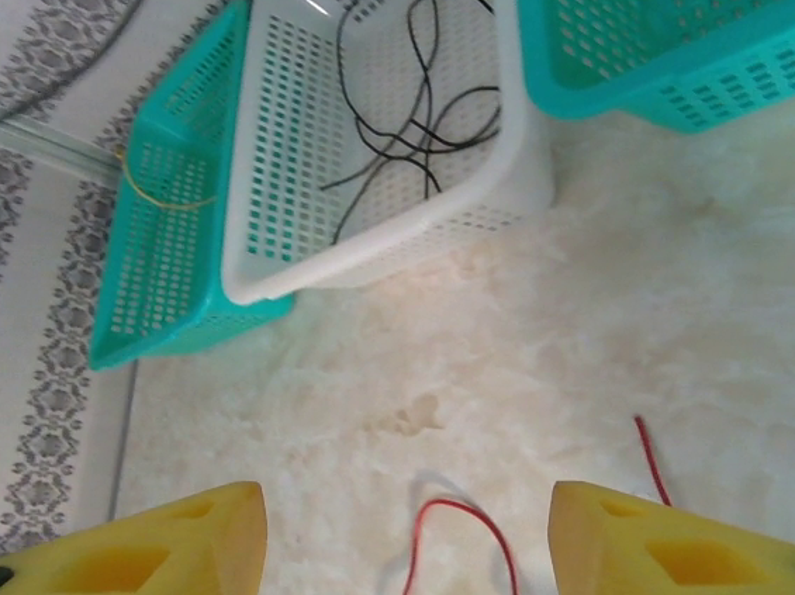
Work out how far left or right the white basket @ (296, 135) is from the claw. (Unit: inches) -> Something like 3.7 in to the left.
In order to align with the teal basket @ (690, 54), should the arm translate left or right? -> The teal basket @ (690, 54)? right.
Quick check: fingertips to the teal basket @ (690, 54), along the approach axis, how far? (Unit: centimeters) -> Estimated 15.4 cm.
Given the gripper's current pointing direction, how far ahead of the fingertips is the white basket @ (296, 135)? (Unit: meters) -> Around 0.434 m to go.
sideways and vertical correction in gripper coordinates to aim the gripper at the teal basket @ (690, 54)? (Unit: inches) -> Move 4.2 in to the right and 2.6 in up.
